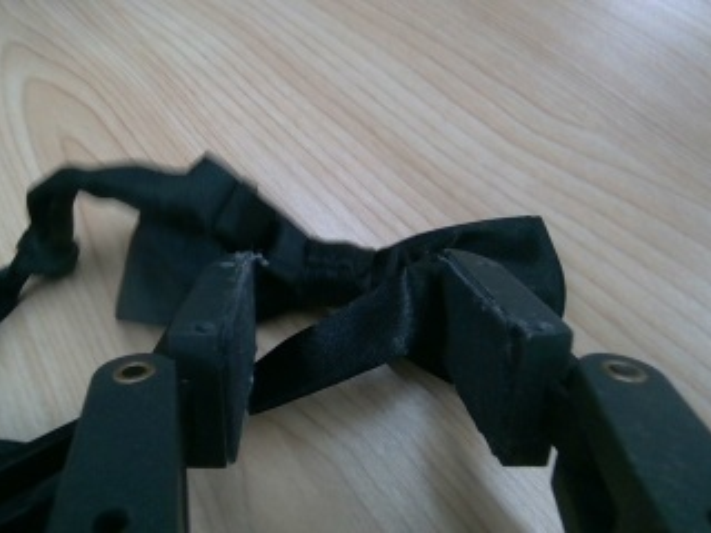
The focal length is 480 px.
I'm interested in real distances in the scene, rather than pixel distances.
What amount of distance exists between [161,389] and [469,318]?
0.050 metres

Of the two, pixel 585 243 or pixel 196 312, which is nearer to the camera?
pixel 196 312

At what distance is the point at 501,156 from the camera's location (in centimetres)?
14.5

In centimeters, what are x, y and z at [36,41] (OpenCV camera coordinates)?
(-12.5, -8.9, 17.8)

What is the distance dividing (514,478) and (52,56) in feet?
0.667

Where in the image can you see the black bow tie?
(329, 278)

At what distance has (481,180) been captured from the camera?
0.458ft

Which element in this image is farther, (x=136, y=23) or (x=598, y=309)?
(x=136, y=23)

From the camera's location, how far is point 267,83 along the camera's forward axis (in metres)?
0.163

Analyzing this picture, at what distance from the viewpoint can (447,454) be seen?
0.100 metres

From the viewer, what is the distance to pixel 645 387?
6.6 cm

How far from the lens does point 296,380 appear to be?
0.082 meters

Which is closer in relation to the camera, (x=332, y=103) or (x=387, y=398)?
(x=387, y=398)

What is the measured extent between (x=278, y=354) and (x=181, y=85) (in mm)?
121

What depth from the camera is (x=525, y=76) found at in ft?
0.541

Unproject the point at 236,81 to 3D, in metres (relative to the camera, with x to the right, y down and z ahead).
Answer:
(-0.041, -0.064, 0.164)

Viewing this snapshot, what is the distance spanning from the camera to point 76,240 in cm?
12.5

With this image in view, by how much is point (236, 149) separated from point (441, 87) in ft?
0.230
